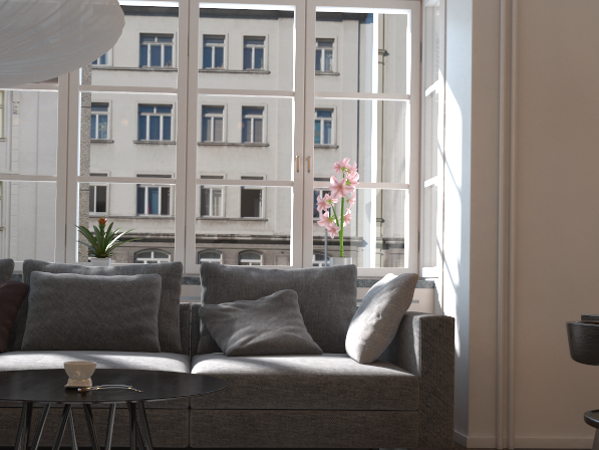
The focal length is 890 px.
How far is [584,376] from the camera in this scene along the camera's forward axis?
4384 mm

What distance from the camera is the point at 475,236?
4367 mm

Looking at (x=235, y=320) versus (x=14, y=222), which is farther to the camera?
(x=14, y=222)

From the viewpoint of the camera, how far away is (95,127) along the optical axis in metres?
60.7

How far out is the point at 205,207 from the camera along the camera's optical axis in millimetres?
59649

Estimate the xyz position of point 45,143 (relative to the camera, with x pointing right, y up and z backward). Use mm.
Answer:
(-17277, 5571, -59741)

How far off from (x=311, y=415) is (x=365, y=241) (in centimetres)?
5426

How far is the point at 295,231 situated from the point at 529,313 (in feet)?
4.83

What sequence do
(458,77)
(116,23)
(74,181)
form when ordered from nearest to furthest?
(116,23)
(458,77)
(74,181)

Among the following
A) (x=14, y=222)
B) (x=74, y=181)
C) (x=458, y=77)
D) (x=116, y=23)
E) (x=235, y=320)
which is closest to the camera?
(x=116, y=23)

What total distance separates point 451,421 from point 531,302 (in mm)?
933

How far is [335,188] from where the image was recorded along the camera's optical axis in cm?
502

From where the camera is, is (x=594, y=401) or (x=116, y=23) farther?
(x=594, y=401)

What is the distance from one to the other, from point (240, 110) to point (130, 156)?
812 centimetres

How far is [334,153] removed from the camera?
58615mm

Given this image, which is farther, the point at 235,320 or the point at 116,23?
the point at 235,320

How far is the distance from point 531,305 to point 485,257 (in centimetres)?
33

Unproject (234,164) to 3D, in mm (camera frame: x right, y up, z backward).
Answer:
(-4396, 4060, -59639)

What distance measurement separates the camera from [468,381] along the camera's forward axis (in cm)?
432

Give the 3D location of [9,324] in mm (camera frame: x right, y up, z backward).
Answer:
(-1400, -481, -4191)

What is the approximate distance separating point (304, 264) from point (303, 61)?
120 cm

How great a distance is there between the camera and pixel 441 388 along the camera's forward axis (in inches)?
146

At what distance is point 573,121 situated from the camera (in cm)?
447
